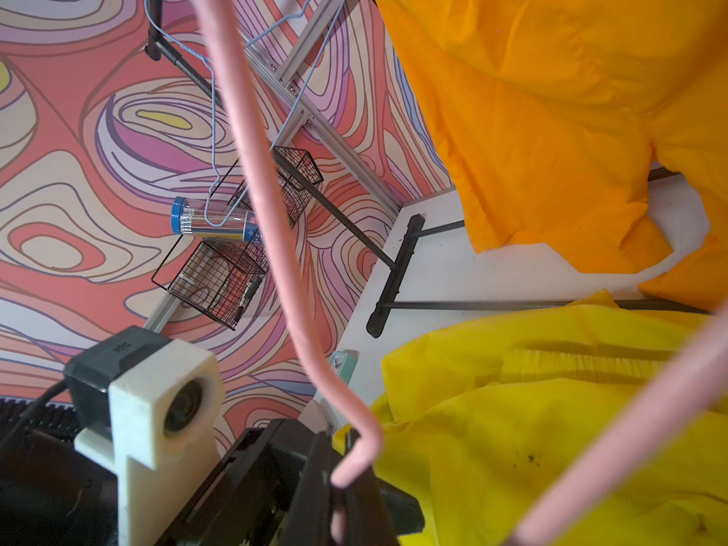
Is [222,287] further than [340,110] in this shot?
No

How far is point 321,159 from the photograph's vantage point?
843mm

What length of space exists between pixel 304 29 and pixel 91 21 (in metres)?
0.403

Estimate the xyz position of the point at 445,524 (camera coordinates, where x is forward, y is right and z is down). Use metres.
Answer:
(0.240, 0.062, 0.180)

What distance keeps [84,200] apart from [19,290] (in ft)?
0.574

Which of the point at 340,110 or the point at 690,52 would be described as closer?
the point at 690,52

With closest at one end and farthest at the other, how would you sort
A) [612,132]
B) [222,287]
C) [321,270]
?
[612,132], [222,287], [321,270]

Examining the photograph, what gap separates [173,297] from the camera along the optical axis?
1.946ft

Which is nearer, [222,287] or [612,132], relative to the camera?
[612,132]

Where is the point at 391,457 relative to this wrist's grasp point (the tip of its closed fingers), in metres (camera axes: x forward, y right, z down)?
(0.202, 0.032, 0.115)

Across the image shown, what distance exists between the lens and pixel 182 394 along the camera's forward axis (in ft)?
0.353

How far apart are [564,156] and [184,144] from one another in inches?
27.22

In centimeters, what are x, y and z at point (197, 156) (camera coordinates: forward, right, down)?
(65.0, -37.0, -24.1)

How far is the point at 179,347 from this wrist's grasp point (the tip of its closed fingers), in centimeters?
7.4

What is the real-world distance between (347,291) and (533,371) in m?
0.638

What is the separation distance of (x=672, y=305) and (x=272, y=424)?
413mm

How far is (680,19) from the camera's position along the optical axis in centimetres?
17.9

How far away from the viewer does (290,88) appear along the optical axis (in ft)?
2.511

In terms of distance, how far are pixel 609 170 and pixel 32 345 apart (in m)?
0.875

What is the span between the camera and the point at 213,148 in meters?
0.650

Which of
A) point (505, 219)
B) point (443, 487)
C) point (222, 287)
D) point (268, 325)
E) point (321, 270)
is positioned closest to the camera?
point (443, 487)

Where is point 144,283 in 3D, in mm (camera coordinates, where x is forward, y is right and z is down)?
(582, -443, 20)

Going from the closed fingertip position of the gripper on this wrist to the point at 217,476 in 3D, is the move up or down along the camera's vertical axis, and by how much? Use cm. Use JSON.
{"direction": "down", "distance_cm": 4.7}

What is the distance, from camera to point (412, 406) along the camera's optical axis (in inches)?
13.37

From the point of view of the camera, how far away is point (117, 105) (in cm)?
56.4

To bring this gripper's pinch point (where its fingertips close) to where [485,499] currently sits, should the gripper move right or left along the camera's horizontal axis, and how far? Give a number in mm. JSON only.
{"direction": "right", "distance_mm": 91}

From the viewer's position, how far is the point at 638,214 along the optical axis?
0.390 meters
